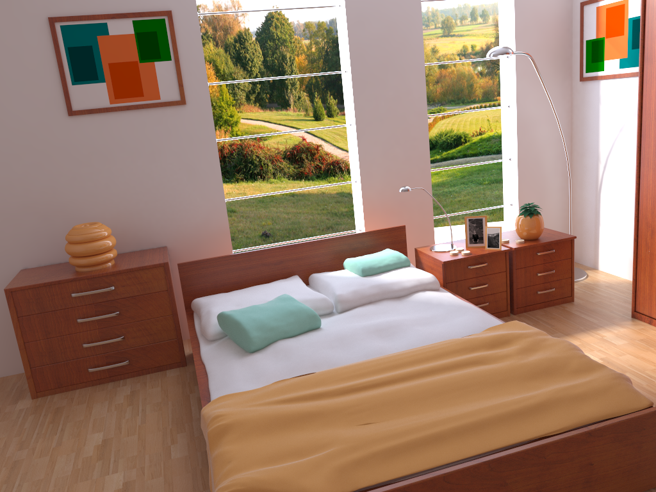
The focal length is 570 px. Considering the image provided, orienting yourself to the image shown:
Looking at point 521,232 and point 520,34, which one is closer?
point 521,232

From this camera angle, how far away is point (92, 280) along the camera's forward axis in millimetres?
2992

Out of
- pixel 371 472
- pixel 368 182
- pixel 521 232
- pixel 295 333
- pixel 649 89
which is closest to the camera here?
pixel 371 472

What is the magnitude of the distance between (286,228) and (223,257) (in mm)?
2526

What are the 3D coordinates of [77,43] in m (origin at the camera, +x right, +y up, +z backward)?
(-1.37, 1.10, -3.10)

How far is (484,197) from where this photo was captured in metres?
5.98

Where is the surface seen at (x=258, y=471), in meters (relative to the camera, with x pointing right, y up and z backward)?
(-0.21, -0.67, -1.69)

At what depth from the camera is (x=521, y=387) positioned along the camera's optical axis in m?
2.01

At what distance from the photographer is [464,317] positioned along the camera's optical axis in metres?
2.71

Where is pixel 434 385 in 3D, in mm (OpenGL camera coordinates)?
(382, -504, -2047)

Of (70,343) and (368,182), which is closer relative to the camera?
(70,343)

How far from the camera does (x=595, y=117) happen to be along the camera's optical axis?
12.8 ft

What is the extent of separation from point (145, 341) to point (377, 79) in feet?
6.97

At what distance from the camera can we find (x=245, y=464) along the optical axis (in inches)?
68.5

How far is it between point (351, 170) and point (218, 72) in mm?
2168

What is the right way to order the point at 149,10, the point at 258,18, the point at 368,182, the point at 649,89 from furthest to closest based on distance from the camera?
the point at 258,18 → the point at 368,182 → the point at 149,10 → the point at 649,89

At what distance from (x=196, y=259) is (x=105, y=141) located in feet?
2.84

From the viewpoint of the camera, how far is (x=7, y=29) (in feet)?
9.83

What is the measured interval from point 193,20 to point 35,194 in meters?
1.33

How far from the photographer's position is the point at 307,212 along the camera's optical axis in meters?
5.86

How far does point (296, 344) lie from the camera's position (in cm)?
257

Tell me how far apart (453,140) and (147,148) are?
3478mm

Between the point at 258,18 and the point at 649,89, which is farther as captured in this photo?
the point at 258,18
